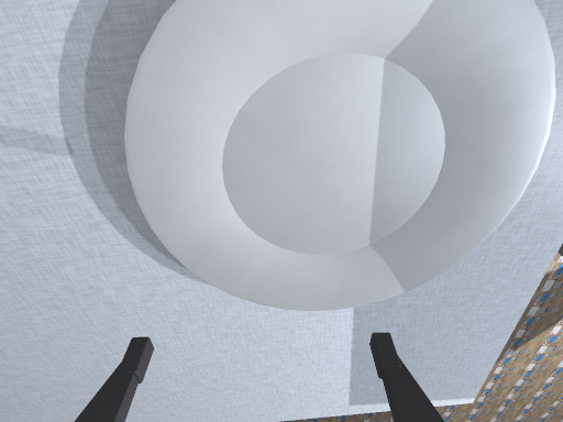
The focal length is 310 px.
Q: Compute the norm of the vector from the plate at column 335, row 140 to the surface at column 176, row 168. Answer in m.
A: Straight line: 0.099 m.
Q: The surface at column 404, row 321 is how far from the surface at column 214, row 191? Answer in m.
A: Just about 0.231 m.
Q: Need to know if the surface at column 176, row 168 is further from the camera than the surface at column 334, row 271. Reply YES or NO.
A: NO
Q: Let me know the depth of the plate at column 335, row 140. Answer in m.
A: Estimated at 0.191 m.
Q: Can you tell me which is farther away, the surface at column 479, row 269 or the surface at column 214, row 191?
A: The surface at column 479, row 269 is deeper.
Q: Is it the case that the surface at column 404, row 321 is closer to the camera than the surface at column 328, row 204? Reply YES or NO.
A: NO
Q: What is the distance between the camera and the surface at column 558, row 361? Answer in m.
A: 1.737 m or so.
